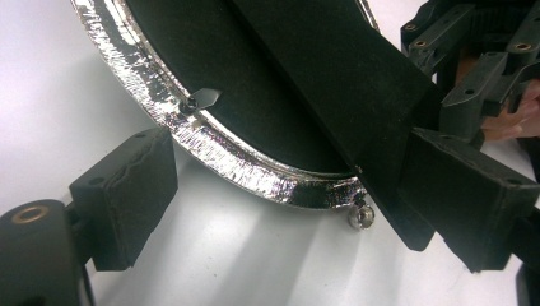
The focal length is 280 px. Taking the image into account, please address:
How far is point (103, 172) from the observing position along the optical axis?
2.38 inches

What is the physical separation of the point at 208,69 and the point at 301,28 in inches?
1.54

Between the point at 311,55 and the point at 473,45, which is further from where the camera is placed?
the point at 473,45

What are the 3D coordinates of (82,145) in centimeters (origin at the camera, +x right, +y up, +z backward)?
(-6.9, 0.3, -10.1)

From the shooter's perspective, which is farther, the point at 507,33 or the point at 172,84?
the point at 507,33

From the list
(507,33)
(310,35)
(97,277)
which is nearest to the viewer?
(97,277)

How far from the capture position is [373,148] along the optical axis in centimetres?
9.7

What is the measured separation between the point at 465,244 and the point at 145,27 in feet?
0.348

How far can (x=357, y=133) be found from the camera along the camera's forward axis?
0.319 ft

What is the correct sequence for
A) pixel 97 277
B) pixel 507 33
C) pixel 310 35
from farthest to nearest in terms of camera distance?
pixel 507 33 → pixel 310 35 → pixel 97 277

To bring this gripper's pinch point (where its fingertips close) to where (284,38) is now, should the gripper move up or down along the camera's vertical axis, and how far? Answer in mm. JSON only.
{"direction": "up", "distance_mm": 38}

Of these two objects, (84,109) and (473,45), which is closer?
(84,109)

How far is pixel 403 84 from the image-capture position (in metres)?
0.112

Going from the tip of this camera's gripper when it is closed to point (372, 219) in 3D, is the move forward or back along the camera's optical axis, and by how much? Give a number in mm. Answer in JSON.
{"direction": "forward", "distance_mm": 27}

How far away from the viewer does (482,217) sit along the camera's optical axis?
0.061 metres

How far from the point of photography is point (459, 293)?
13.7 cm

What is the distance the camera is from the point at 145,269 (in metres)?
0.089

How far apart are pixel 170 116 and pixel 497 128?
209 millimetres

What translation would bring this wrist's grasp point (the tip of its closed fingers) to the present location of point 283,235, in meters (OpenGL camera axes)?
(0.001, -0.039, -0.008)

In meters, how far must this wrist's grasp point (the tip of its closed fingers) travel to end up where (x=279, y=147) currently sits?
0.007

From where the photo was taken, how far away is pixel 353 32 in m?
0.104

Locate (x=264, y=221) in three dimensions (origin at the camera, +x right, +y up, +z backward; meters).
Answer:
(-0.002, -0.028, -0.115)

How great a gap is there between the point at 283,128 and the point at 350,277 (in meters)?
0.071

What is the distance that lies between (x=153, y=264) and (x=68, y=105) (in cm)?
7.0

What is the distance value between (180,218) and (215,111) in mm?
42

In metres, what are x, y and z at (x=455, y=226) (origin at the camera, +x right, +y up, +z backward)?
(0.046, -0.018, -0.068)

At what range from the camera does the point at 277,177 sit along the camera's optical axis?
9.9 centimetres
